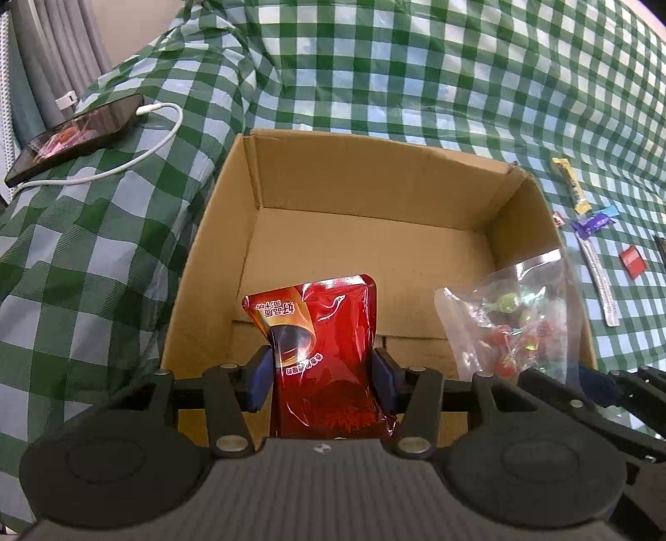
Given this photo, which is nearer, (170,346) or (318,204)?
(170,346)

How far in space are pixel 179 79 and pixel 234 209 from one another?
190 mm

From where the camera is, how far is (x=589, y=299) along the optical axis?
12.20 inches

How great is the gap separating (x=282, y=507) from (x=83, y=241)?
0.198m

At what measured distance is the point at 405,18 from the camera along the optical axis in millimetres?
338

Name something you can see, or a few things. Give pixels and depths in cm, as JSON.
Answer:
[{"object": "red snack pouch", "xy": [325, 333], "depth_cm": 14.9}, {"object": "phone", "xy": [79, 137], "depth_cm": 17.8}, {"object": "open cardboard box", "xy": [362, 175], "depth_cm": 27.3}, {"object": "box floor", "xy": [366, 246], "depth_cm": 30.4}]

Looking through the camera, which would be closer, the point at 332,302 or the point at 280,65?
the point at 332,302

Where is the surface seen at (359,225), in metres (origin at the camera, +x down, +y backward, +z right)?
(-0.053, -0.316, 0.036)

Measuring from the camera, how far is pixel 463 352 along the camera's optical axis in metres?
0.163

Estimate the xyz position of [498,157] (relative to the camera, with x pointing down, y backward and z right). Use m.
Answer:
(-0.202, -0.437, 0.294)

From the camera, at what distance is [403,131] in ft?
1.482

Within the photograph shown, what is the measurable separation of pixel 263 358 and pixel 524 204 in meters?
0.270

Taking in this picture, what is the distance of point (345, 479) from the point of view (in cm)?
4.9

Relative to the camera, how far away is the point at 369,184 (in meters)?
0.283

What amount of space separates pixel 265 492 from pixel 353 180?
10.69 inches

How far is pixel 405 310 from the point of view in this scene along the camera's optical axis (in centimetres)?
27.1

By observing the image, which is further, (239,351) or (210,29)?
(210,29)

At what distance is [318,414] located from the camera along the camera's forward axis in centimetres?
13.8
